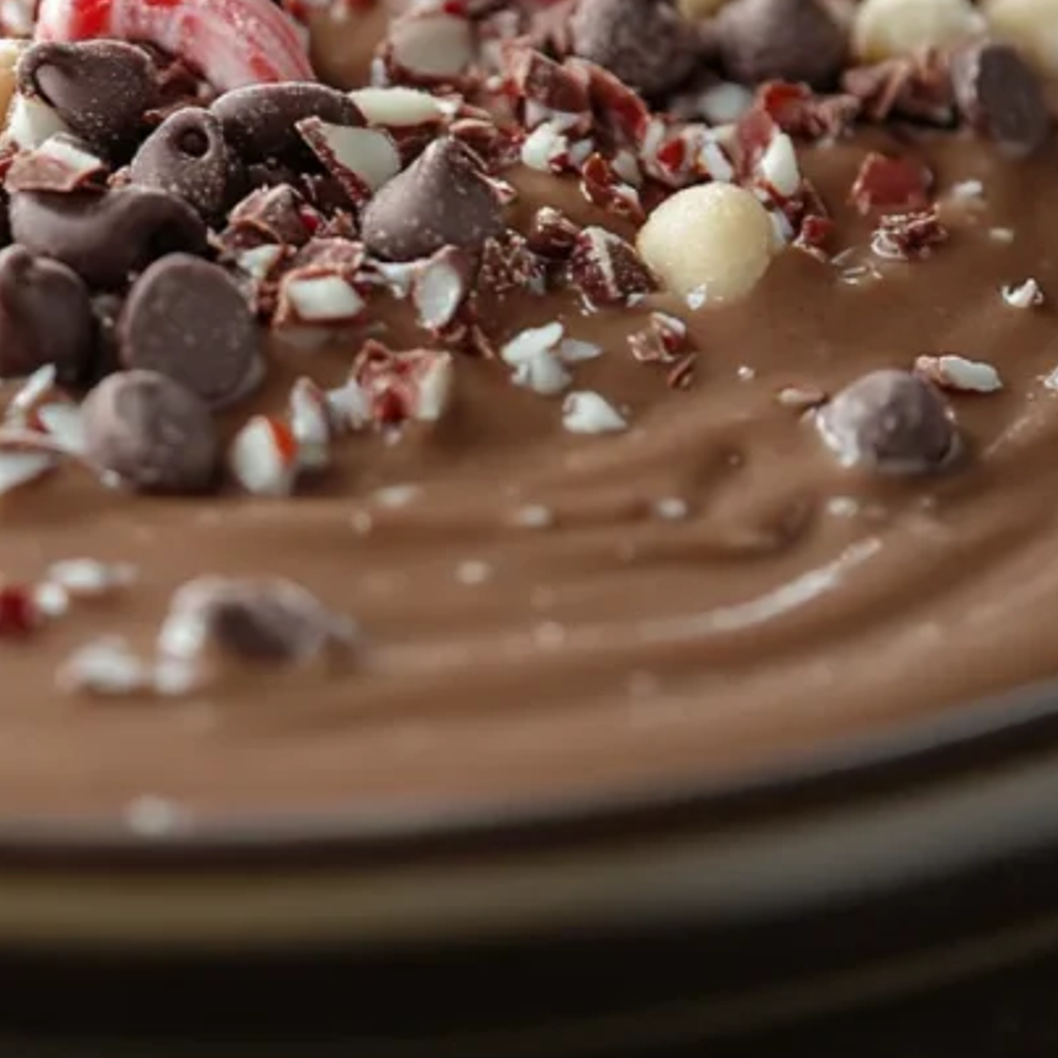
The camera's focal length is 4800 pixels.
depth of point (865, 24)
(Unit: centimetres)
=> 29.6 cm.
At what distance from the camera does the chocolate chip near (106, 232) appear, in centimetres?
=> 26.5 cm.
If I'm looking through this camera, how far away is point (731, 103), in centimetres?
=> 29.0 cm.
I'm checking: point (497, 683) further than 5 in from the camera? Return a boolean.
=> True
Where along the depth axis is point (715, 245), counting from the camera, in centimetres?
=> 27.1 cm.
